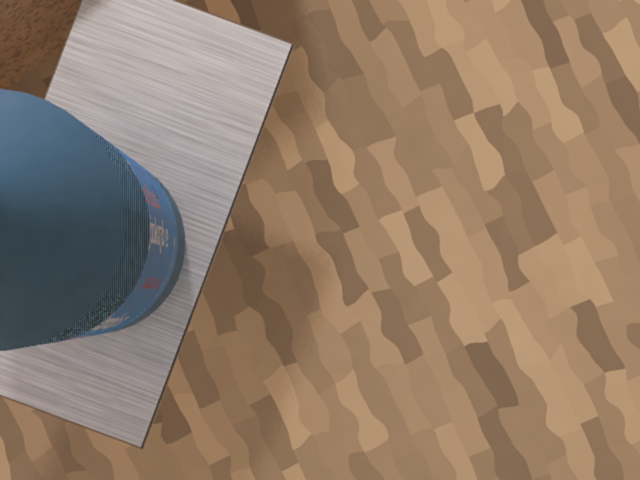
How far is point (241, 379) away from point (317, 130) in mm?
155

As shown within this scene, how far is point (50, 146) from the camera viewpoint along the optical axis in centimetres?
48.1

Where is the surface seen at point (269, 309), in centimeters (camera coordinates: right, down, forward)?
(-3.0, 4.1, 89.6)

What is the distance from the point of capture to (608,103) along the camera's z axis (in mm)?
901

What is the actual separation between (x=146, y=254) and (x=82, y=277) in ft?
0.291

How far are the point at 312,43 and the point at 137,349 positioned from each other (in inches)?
10.04

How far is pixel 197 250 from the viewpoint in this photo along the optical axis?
735 mm

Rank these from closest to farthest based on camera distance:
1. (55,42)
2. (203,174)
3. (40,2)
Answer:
(203,174)
(40,2)
(55,42)

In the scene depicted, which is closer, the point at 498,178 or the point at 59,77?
the point at 59,77

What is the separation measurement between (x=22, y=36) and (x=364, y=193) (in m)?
0.221

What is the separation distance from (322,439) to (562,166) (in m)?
0.217

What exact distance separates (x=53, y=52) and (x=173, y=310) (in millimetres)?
235

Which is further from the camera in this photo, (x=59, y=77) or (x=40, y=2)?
(x=40, y=2)

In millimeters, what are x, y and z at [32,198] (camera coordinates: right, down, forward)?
(-88, -13, 461)

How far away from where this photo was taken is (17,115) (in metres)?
0.487

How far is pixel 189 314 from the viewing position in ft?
2.407

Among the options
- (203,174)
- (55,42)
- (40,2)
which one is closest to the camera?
(203,174)

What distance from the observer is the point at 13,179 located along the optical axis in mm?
456

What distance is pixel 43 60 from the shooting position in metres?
0.897

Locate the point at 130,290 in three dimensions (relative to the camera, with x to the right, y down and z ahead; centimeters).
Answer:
(-7.2, 1.9, 57.4)

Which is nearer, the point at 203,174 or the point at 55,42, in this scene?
the point at 203,174

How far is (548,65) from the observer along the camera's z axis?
902 mm

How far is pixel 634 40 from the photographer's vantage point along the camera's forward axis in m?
0.902
